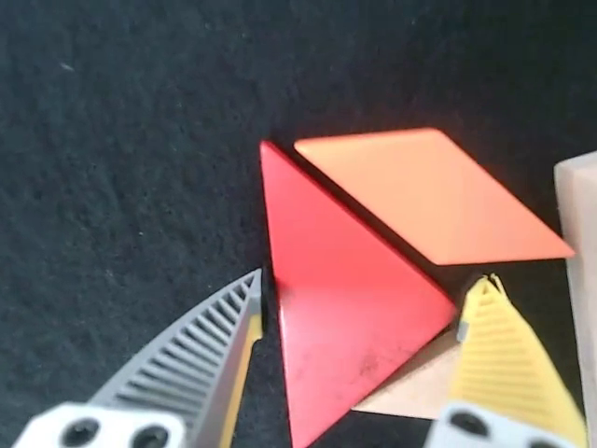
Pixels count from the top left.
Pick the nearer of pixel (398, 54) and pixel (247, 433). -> Pixel (398, 54)
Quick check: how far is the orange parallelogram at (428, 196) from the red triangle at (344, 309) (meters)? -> 0.035 m
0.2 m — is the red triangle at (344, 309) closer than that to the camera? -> Yes
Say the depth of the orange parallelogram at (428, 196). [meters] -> 0.103 m
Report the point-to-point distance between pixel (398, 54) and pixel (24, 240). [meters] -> 0.109 m
